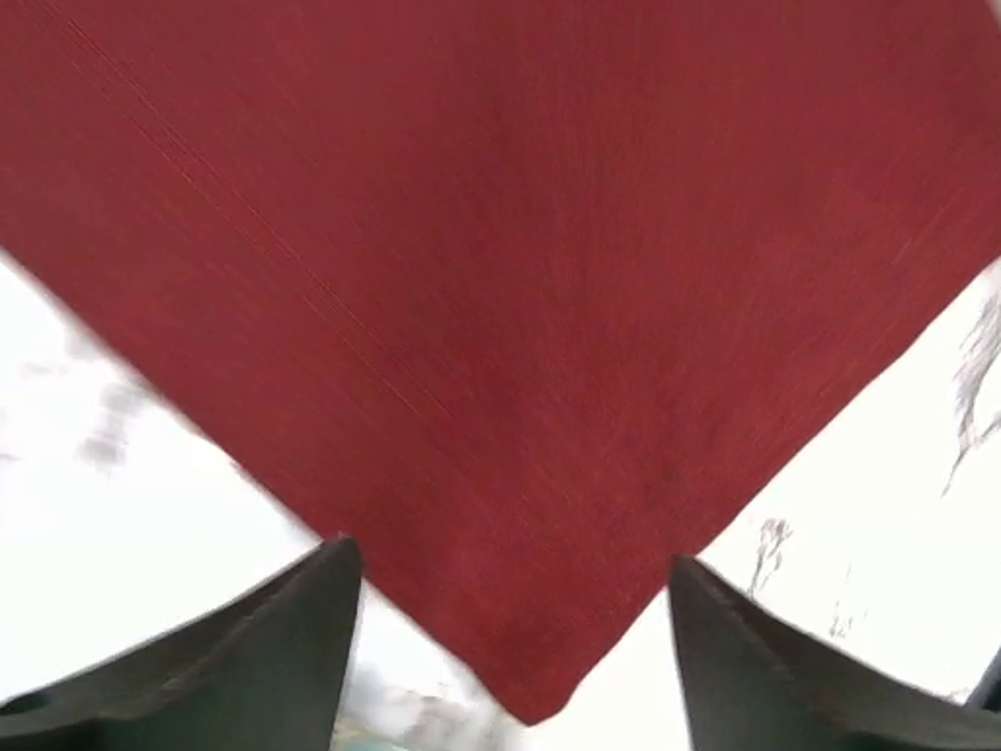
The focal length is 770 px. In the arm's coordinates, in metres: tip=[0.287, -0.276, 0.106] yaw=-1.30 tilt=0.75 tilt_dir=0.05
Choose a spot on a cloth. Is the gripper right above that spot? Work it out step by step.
Cloth: at (512, 281)
Spot straight below the gripper: (466, 502)
Error right in the image ≈ 0.013 m
Error up in the image ≈ 0.063 m
Image right, in the arm's axes = (cos(yaw), sin(yaw)) = (cos(-1.30), sin(-1.30)) = (0.267, -0.964)
Image up, in the arm's axes = (-sin(yaw), cos(yaw)) = (0.964, 0.267)
Move = error right × image right + error up × image up = 0.013 × (0.267, -0.964) + 0.063 × (0.964, 0.267) = (0.064, 0.004) m
Goal = tip + move = (0.287, -0.276) + (0.064, 0.004) = (0.351, -0.272) m
Distance to move = √(0.064² + 0.004²) = 0.064 m
Lined up (within 0.02 m)? 0.064 ≥ 0.02, so no
